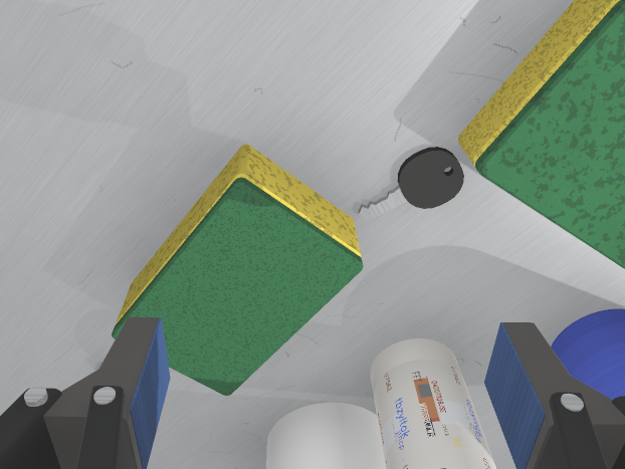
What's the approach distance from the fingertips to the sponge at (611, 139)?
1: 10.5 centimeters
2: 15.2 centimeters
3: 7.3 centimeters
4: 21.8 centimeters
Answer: 3
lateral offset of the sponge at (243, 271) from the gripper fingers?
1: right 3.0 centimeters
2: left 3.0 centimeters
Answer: 2
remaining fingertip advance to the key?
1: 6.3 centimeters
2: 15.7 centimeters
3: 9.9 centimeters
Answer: 3
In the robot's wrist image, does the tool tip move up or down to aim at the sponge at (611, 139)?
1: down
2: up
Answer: 2
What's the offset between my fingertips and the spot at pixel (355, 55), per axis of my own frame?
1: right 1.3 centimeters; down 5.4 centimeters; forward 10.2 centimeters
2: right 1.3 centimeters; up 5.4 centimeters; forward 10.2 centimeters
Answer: 2
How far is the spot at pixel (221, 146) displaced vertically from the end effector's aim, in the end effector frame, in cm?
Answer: up 1.7 centimeters
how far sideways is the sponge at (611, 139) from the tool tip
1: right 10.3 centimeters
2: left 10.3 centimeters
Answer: 1
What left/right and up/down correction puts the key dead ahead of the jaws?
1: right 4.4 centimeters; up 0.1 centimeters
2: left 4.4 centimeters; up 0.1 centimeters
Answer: 1
